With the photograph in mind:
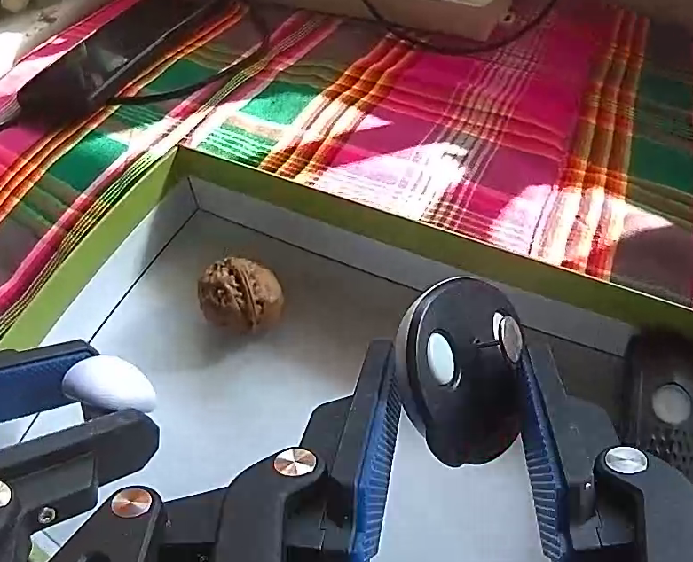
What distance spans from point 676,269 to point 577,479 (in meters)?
0.16

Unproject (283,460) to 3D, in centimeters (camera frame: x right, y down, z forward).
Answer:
(-1.1, 2.9, 8.6)

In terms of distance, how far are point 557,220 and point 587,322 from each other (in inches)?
2.47

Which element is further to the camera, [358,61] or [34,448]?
[358,61]

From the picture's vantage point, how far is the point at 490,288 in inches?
4.73

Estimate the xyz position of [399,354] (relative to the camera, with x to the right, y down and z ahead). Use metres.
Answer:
(0.010, 0.015, 0.108)

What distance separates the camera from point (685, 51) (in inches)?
11.74

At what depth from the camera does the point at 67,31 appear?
0.37 metres

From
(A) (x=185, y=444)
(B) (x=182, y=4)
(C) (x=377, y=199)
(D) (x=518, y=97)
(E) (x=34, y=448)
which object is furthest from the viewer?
(B) (x=182, y=4)

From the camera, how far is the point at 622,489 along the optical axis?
70mm

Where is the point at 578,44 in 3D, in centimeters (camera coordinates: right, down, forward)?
(14.4, -15.0, 30.1)

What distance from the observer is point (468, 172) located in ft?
0.75

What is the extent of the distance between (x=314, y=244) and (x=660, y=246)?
0.454ft

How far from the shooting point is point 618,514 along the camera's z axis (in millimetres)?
68

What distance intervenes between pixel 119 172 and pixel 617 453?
244 millimetres

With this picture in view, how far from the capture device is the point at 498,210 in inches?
8.56

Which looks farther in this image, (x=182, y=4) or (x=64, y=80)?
(x=182, y=4)

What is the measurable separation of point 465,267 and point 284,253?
71 mm

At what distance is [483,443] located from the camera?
0.11 metres

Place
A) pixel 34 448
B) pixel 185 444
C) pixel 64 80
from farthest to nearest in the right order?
pixel 64 80 > pixel 185 444 > pixel 34 448

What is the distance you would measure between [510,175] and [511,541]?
0.505 feet

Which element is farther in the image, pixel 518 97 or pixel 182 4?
pixel 182 4

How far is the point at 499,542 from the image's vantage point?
0.14m
